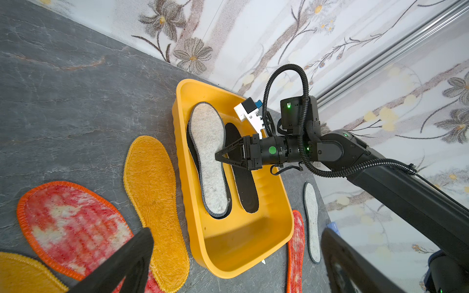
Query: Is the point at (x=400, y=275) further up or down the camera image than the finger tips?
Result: Down.
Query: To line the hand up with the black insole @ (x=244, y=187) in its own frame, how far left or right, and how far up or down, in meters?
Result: Right by 0.016 m, then down by 0.180 m.
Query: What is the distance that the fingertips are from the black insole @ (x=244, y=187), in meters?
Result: 0.309 m.
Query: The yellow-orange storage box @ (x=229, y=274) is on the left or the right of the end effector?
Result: Left.
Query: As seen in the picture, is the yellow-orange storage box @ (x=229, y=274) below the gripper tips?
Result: Yes.
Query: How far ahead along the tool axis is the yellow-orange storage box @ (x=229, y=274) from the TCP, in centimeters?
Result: 6.6 cm.
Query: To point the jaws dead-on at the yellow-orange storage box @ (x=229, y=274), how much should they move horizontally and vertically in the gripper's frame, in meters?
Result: Left by 0.014 m, then down by 0.169 m.
